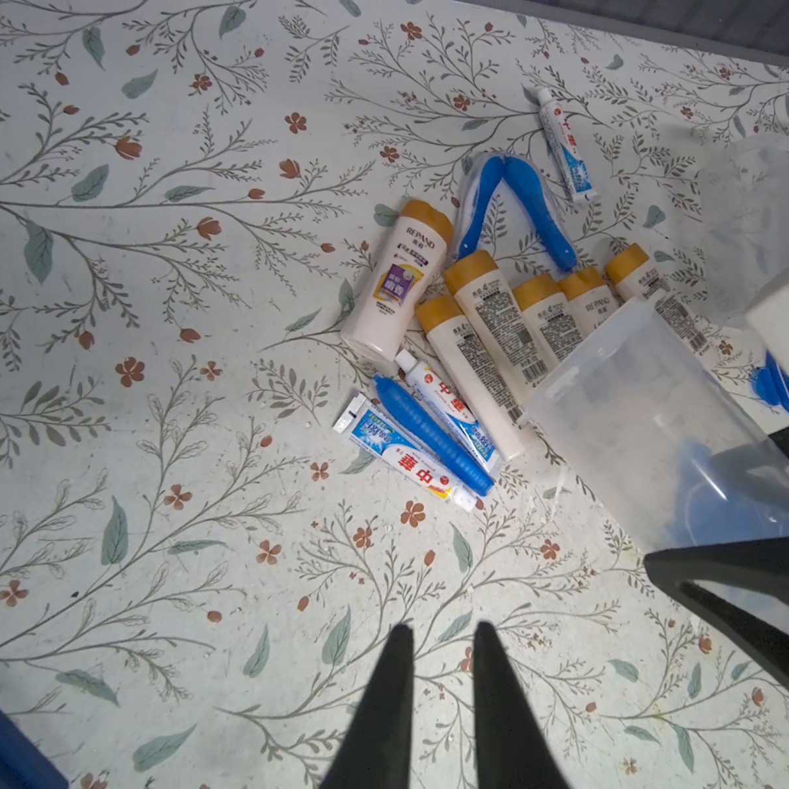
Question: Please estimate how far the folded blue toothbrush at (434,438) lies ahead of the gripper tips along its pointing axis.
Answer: 19.0 centimetres

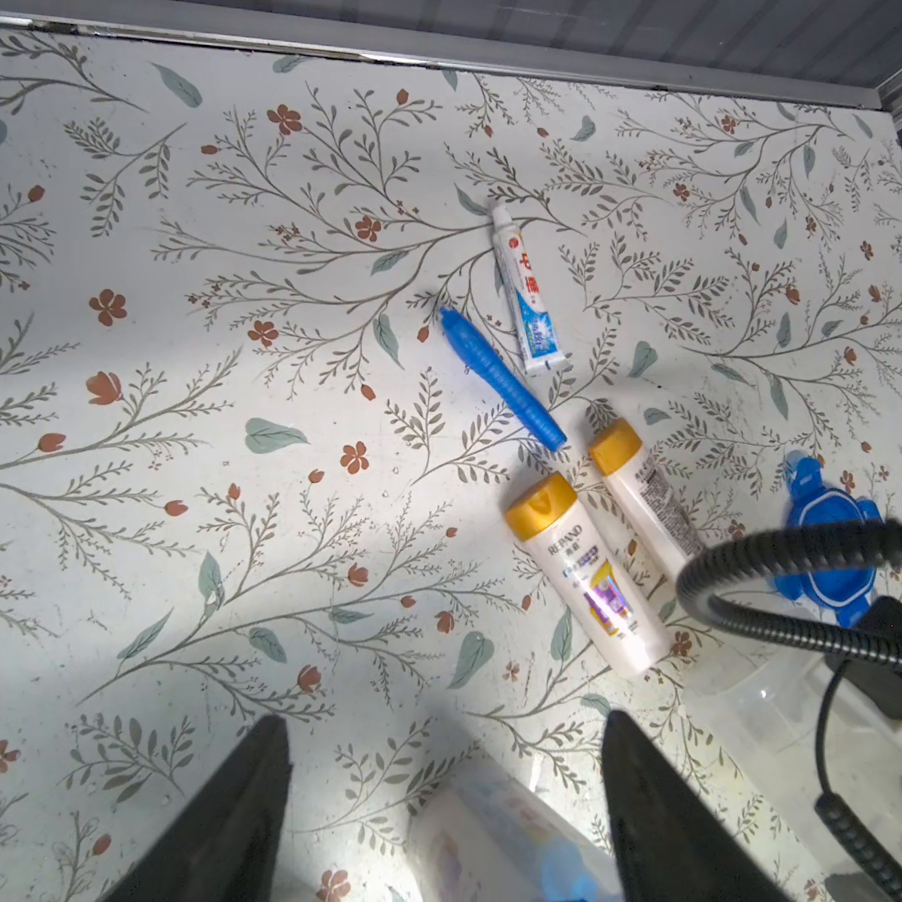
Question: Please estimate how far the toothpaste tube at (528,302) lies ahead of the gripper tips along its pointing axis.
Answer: 26.2 centimetres

